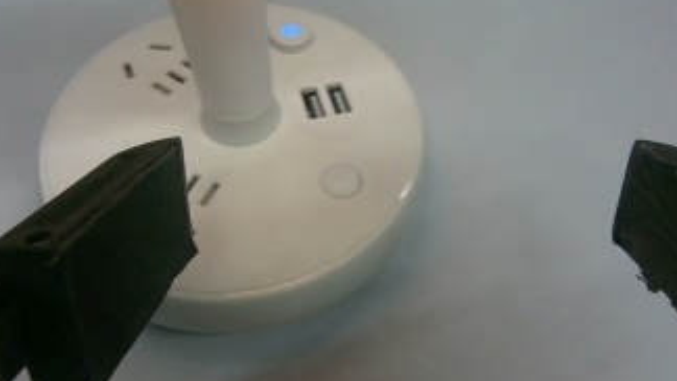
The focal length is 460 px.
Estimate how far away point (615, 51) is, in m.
0.226
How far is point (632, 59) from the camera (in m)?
0.223
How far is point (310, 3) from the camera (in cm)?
22.5
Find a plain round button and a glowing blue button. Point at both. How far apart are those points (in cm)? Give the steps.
Plain round button: pixel (339, 178), depth ≈ 13.3 cm
Glowing blue button: pixel (291, 34), depth ≈ 16.3 cm
Difference across the image ≈ 5.3 cm
Depth difference = 16.3 − 13.3 = 3.0 cm
Total distance = √(difference across the image² + depth difference²) = √(5.3² + 3.0²) = 6.1 cm
